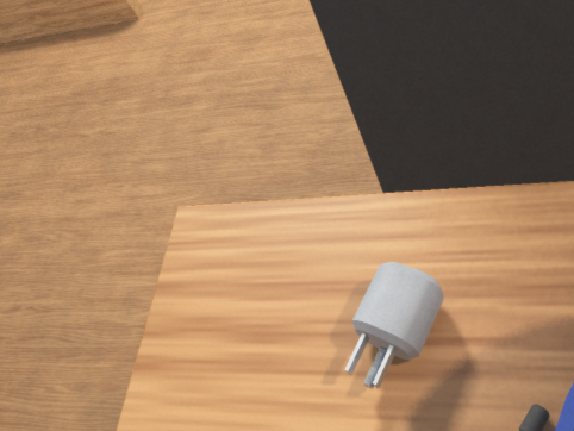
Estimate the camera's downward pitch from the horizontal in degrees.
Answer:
around 53 deg
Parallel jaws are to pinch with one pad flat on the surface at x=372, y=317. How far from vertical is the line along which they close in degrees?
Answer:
around 6 deg
